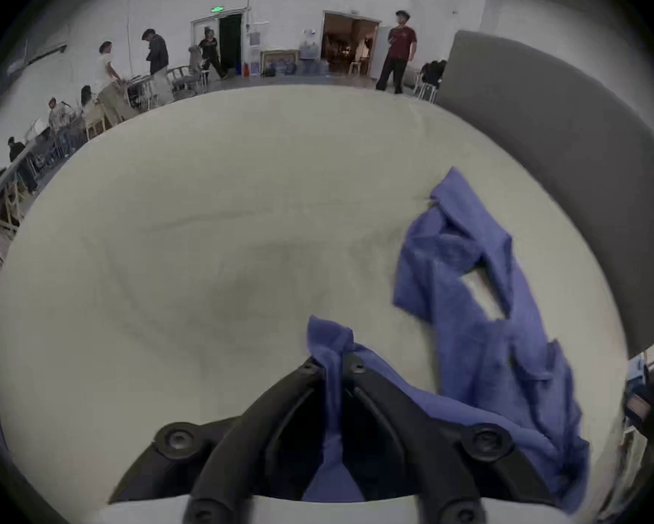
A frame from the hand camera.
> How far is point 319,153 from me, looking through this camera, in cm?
32.5 cm
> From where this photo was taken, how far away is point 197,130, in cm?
38.3 cm
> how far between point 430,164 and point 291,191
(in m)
0.284 m
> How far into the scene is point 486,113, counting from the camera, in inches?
22.6 in
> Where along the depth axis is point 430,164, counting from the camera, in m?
0.356 m
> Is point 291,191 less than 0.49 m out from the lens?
yes
